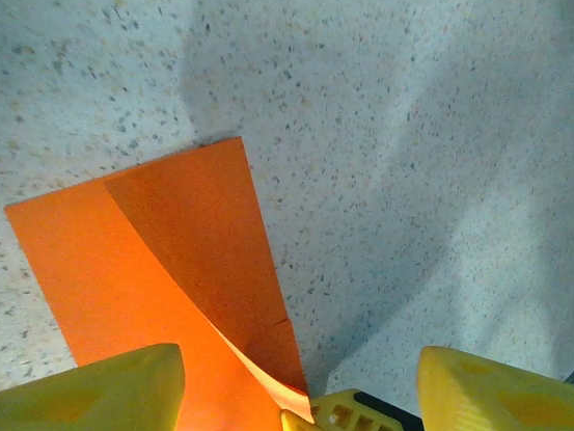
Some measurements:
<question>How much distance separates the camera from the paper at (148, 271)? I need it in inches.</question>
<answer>6.6 in</answer>
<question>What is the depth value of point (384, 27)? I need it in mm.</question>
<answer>239 mm</answer>
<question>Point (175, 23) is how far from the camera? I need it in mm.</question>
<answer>165 mm</answer>
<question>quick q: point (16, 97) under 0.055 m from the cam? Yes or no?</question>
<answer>no</answer>
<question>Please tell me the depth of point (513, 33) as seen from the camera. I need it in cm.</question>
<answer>33.4 cm</answer>
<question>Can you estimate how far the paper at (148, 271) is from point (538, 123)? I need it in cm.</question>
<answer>37.9 cm</answer>
